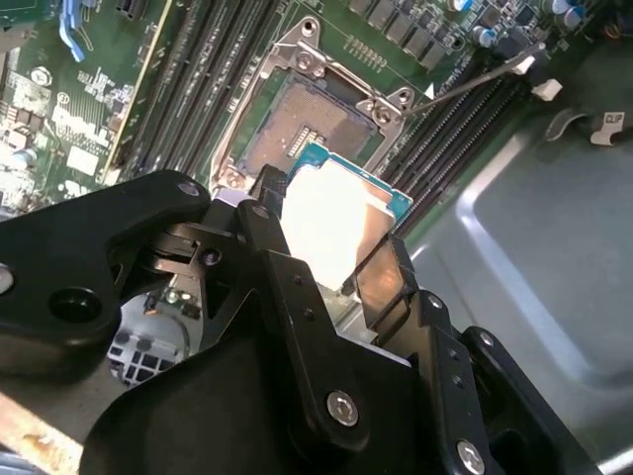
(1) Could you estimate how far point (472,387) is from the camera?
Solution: ~87 millimeters
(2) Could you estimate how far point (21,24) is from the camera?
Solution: ~134 millimeters
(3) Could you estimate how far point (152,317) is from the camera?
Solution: ~287 millimeters
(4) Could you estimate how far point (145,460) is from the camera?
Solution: ~50 millimeters
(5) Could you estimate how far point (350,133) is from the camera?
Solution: ~198 millimeters
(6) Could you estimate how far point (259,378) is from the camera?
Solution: ~69 millimeters
